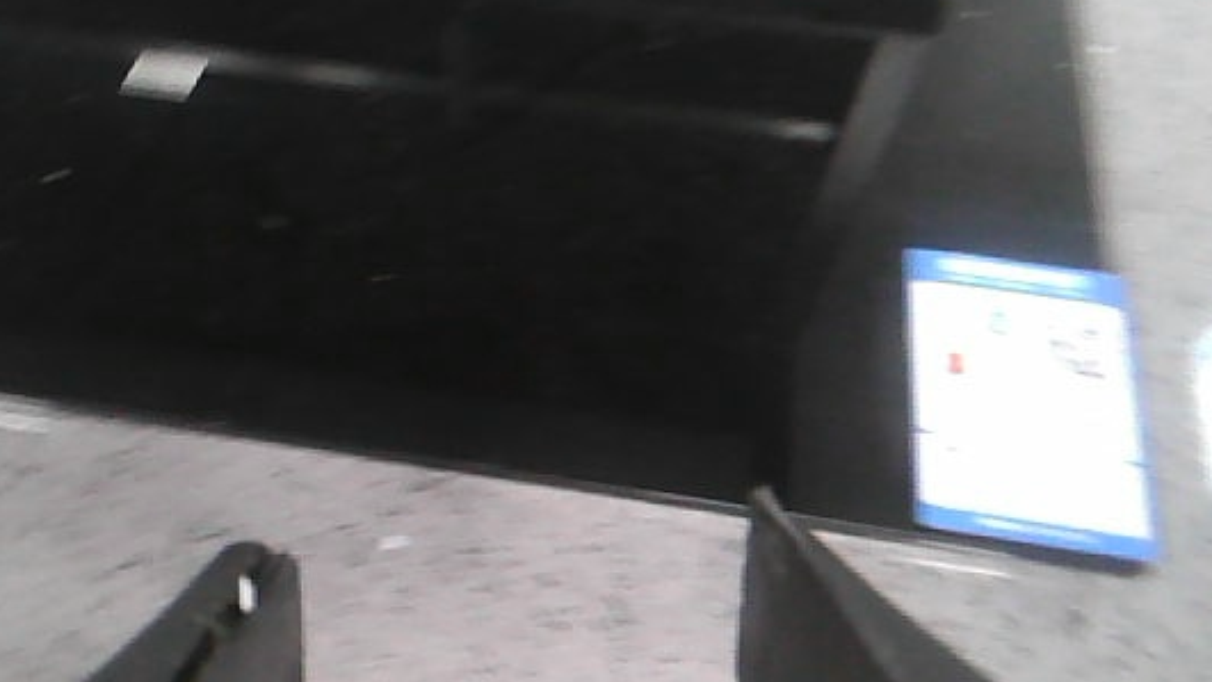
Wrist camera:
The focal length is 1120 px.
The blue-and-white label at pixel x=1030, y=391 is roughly 49 millimeters across.
